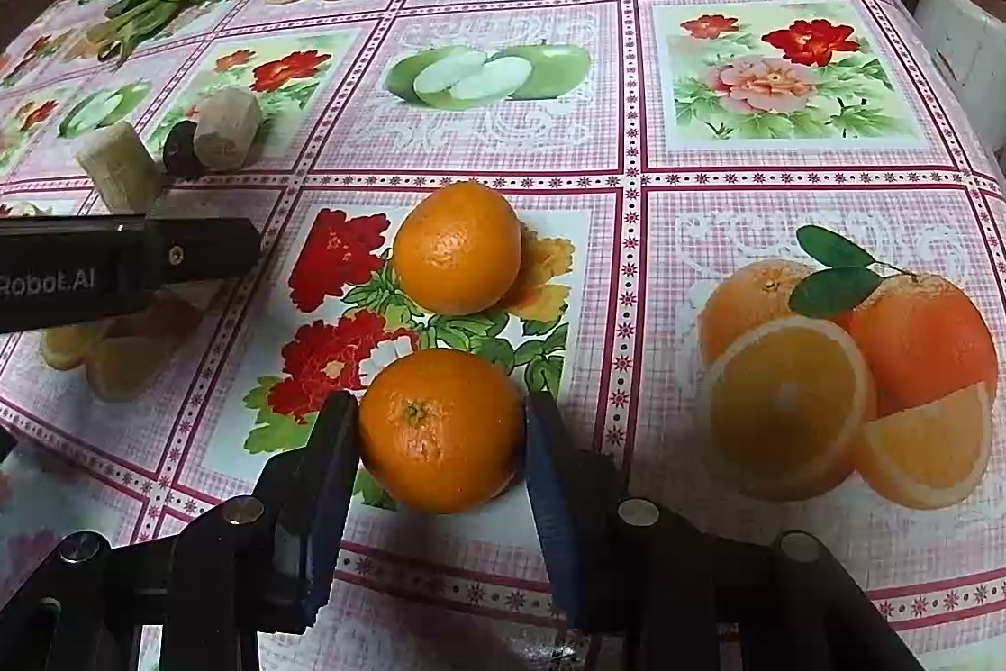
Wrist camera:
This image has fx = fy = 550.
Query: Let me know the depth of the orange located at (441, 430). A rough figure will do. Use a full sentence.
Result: The orange located at (441, 430) lies at roughly 10 centimetres from the camera.
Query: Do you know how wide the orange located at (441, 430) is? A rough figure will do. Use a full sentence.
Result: In reality, the orange located at (441, 430) is 3 centimetres wide.
